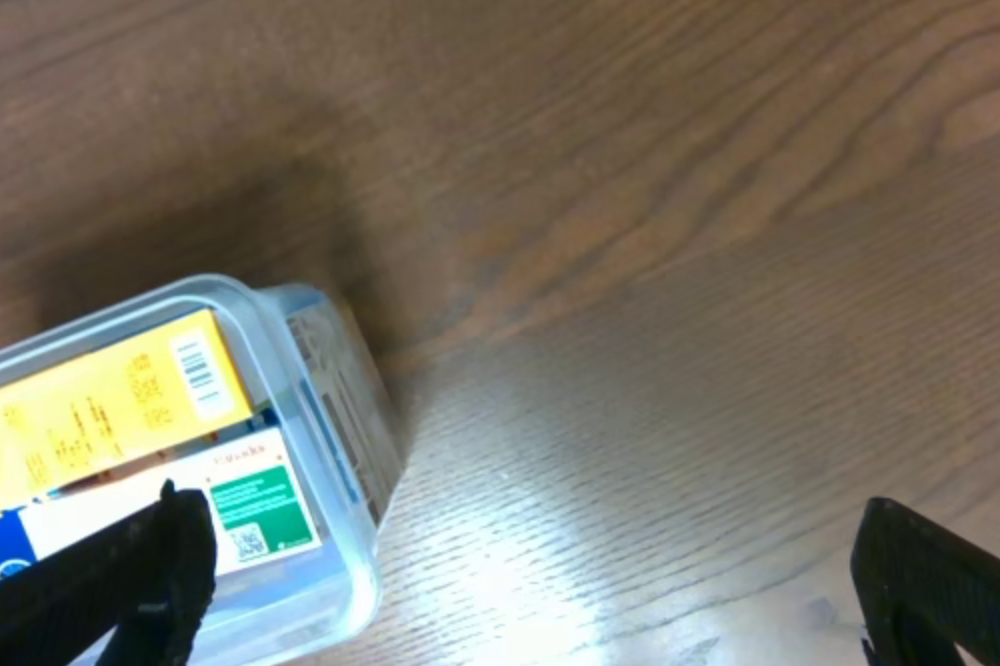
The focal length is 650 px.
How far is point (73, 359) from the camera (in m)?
0.219
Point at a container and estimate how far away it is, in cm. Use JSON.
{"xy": [295, 603], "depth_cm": 25.7}
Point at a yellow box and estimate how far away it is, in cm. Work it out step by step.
Location: (149, 393)
Endpoints: (37, 375), (77, 479)
Span in the image = √((77 - 37)² + (479 - 375)²) = 111 px
Physical span ≈ 3.9 cm
Depth = focal length · physical span / span in the image = 650 · 3.9 / 111 = 22.8 cm
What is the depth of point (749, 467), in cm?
31.0
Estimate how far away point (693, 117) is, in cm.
28.8
